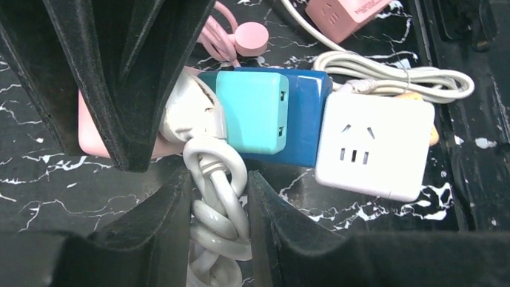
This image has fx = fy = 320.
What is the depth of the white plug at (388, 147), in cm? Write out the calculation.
Real size ≈ 5.2 cm
Opposite edges: (320, 137), (426, 153)
Apparent size = √((426 − 320)² + (153 − 137)²) = 107 px
Depth = focal length × real size / apparent size = 320 × 5.2 / 107 = 15.6 cm
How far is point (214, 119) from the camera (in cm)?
12.5
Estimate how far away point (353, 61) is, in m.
0.356
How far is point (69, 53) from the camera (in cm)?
9.2
